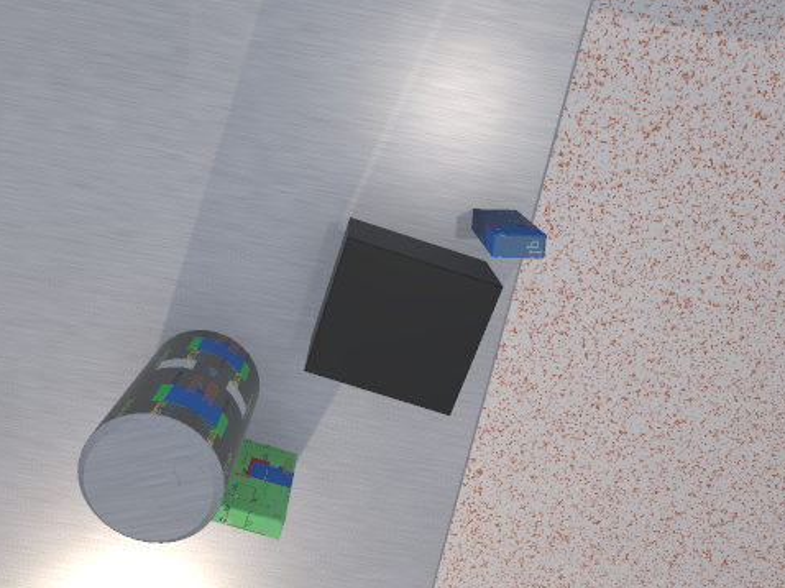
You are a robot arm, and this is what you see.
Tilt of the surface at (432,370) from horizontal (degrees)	0
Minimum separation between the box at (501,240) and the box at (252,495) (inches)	6.7
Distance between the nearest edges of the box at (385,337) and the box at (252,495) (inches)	3.0
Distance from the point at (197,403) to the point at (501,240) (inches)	6.2
